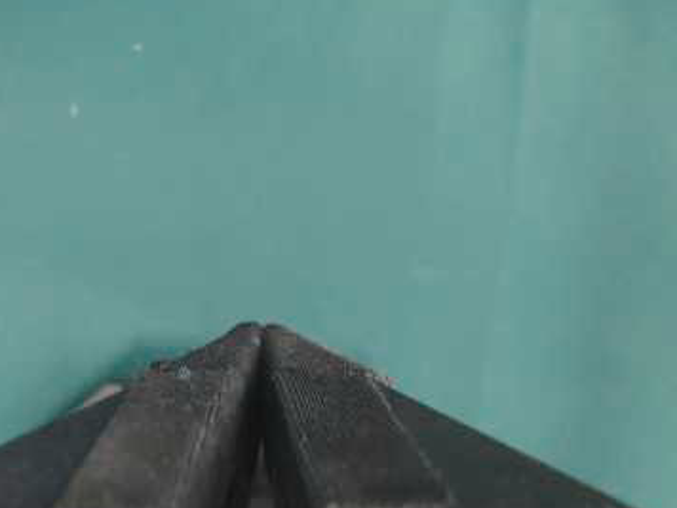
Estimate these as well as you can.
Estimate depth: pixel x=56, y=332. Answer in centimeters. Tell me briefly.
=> That's 43.5 centimeters.
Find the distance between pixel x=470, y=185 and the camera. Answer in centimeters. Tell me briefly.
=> Depth: 43.7 centimeters.
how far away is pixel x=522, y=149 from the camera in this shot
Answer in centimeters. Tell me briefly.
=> 43.6 centimeters from the camera.
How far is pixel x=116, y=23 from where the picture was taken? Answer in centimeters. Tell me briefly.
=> Roughly 41.6 centimeters.
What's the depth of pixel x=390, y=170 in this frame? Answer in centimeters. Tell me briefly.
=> 43.4 centimeters, roughly.
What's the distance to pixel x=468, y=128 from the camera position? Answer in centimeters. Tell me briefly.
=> The depth is 43.3 centimeters.
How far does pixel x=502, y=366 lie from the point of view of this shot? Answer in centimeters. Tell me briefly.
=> Roughly 45.2 centimeters from the viewpoint.
